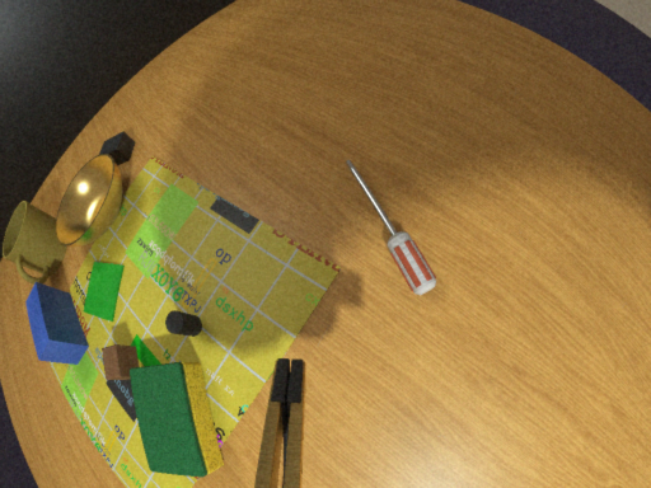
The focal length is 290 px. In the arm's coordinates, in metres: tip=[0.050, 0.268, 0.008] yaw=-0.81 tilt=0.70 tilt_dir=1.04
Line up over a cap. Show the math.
Cap: pixel (183, 323)
Where the gripper would land if lowered vertically: (319, 368)
Offset right in the picture ≈ -0.105 m
Offset up in the picture ≈ 0.026 m
Picture right, in the arm's axes = (cos(yaw), sin(yaw)) = (cos(-0.81), sin(-0.81)) = (0.689, -0.724)
Picture up, in the arm's axes = (-sin(yaw), cos(yaw)) = (0.724, 0.689)
Move = offset right × picture right + offset up × picture up = -0.105 × (0.689, -0.724) + 0.026 × (0.724, 0.689) = (-0.054, 0.094) m
New position = tip + move = (0.050, 0.268) + (-0.054, 0.094) = (-0.004, 0.362) m
Length of the move = √((-0.054)² + 0.094²) = 0.108 m
Lined up to begin with (within 0.02 m)? 0.108 ≥ 0.02, so no
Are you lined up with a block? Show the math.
Block: pixel (118, 361)
Where the gripper would land if lowered vertically: (319, 368)
Offset right in the picture ≈ -0.180 m
Offset up in the picture ≈ -0.018 m (as if seen from straight overhead; perspective puts the point's pixel above the landing spot)
Picture right, in the arm's axes = (cos(yaw), sin(yaw)) = (cos(-0.81), sin(-0.81)) = (0.689, -0.724)
Picture up, in the arm's axes = (-sin(yaw), cos(yaw)) = (0.724, 0.689)
Move = offset right × picture right + offset up × picture up = -0.180 × (0.689, -0.724) + (-0.018) × (0.724, 0.689) = (-0.137, 0.118) m
New position = tip + move = (0.050, 0.268) + (-0.137, 0.118) = (-0.087, 0.386) m
Length of the move = √((-0.137)² + 0.118²) = 0.181 m
Lined up (within 0.02 m)? 0.181 ≥ 0.02, so no
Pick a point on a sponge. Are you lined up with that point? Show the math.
Sponge: pixel (176, 418)
Where the gripper would land if lowered vertically: (319, 368)
Offset right in the picture ≈ -0.103 m
Offset up in the picture ≈ -0.051 m
Picture right, in the arm's axes = (cos(yaw), sin(yaw)) = (cos(-0.81), sin(-0.81)) = (0.689, -0.724)
Picture up, in the arm's axes = (-sin(yaw), cos(yaw)) = (0.724, 0.689)
Move = offset right × picture right + offset up × picture up = -0.103 × (0.689, -0.724) + (-0.051) × (0.724, 0.689) = (-0.108, 0.039) m
New position = tip + move = (0.050, 0.268) + (-0.108, 0.039) = (-0.058, 0.307) m
Length of the move = √((-0.108)² + 0.039²) = 0.115 m
Lined up (within 0.02 m)? 0.115 ≥ 0.02, so no
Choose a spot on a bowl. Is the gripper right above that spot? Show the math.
Bowl: pixel (89, 201)
Where the gripper would land if lowered vertically: (319, 368)
Offset right in the picture ≈ -0.335 m
Offset up in the picture ≈ 0.173 m
Picture right, in the arm's axes = (cos(yaw), sin(yaw)) = (cos(-0.81), sin(-0.81)) = (0.689, -0.724)
Picture up, in the arm's axes = (-sin(yaw), cos(yaw)) = (0.724, 0.689)
Move = offset right × picture right + offset up × picture up = -0.335 × (0.689, -0.724) + 0.173 × (0.724, 0.689) = (-0.106, 0.362) m
New position = tip + move = (0.050, 0.268) + (-0.106, 0.362) = (-0.056, 0.630) m
Length of the move = √((-0.106)² + 0.362²) = 0.377 m
Lined up (within 0.02 m)? 0.377 ≥ 0.02, so no
